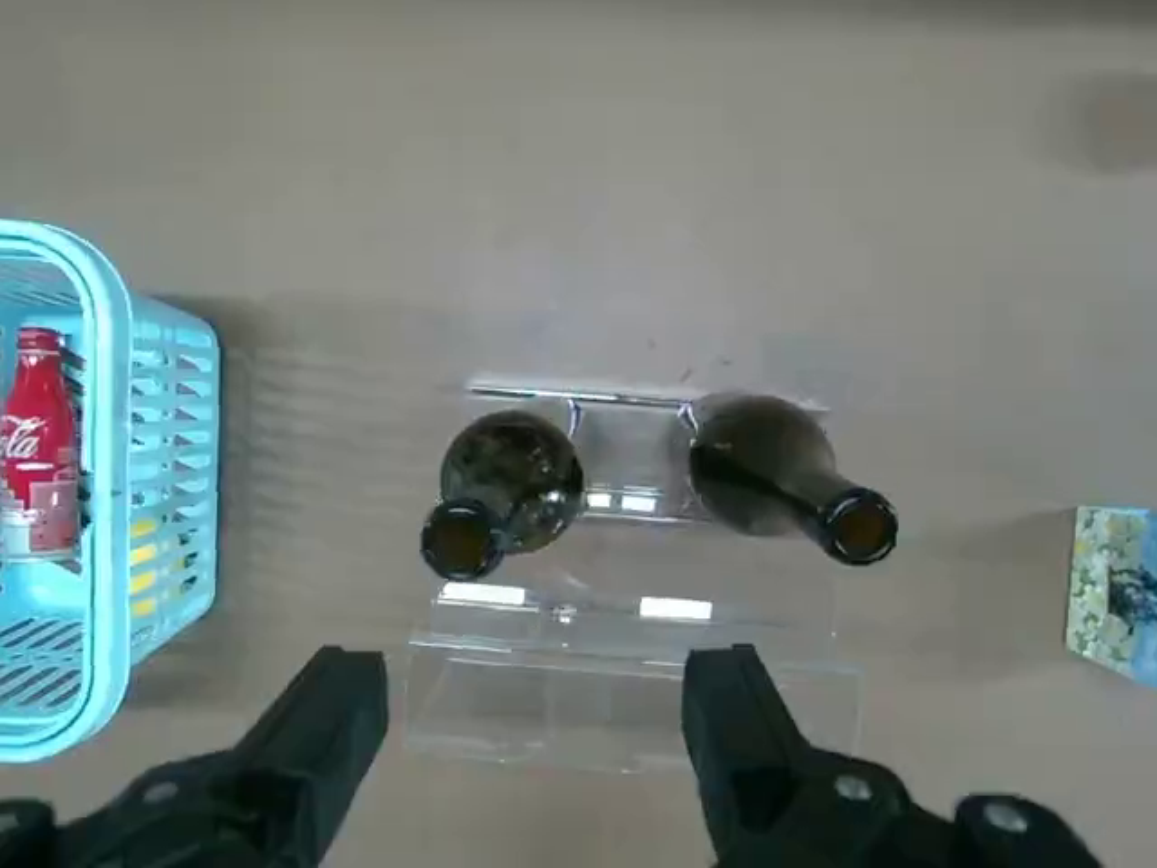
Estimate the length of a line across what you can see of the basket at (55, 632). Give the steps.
Real size ≈ 27.4 cm
Opposite edges: (110, 264), (110, 718)
Size in pixels = 718 − 264 = 454 px
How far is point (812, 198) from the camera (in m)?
0.56
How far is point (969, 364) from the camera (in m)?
0.56
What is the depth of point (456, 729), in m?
0.59
